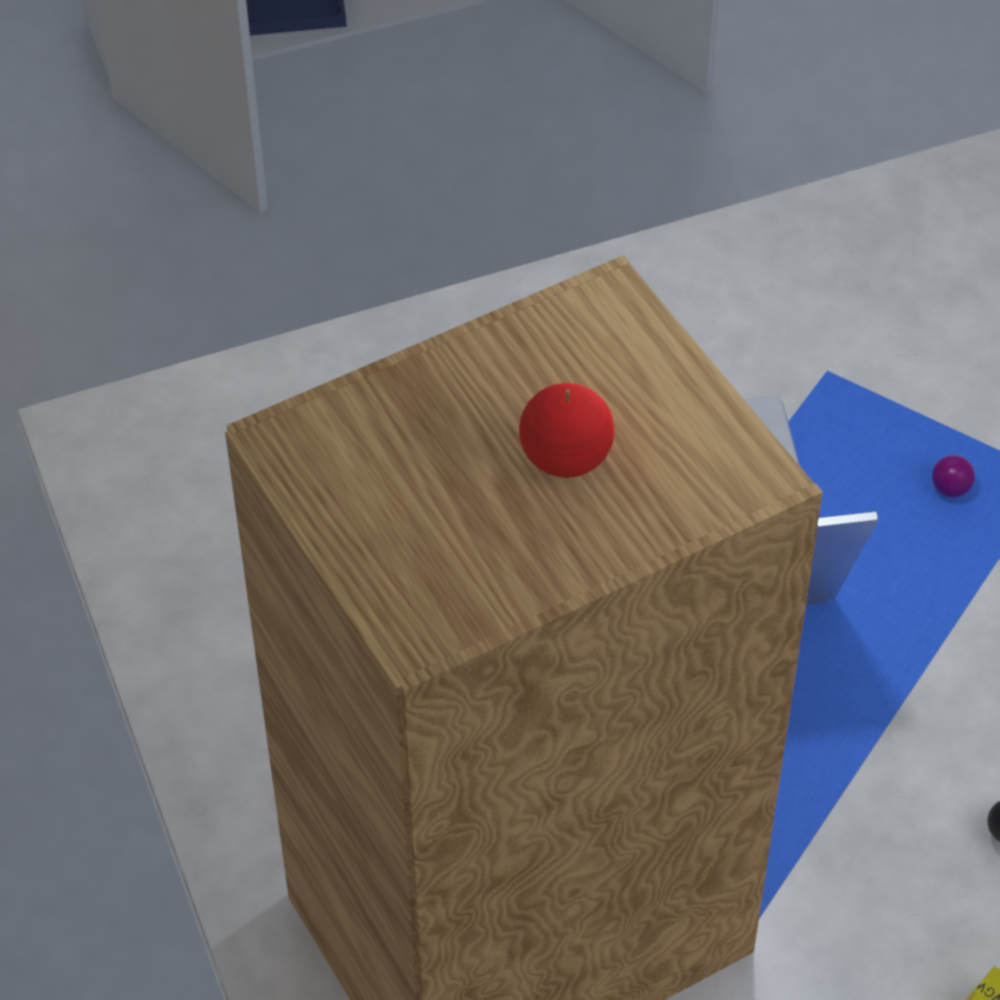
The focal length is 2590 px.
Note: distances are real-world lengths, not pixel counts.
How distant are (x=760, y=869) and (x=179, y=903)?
113.2 centimetres

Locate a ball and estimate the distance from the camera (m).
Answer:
(953, 476), 2.404 m

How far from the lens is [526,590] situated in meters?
1.612

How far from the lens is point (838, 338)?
2.560m

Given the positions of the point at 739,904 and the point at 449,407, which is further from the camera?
the point at 739,904

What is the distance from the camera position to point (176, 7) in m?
3.505

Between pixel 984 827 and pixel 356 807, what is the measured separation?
66.2 centimetres

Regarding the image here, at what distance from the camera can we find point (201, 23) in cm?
347.8

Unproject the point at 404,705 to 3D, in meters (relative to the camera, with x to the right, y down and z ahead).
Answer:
(-0.058, 0.125, 1.580)

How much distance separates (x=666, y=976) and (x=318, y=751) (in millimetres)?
412

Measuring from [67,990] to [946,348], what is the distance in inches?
48.00

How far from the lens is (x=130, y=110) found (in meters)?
3.800

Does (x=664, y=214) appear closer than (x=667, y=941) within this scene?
No

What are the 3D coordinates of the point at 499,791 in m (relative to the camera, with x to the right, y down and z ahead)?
(0.000, 0.193, 1.716)

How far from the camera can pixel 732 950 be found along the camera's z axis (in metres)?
2.110

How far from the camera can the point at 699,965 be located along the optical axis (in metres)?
2.097

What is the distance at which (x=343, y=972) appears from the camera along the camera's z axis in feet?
6.847

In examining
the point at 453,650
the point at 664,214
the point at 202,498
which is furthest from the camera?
the point at 664,214
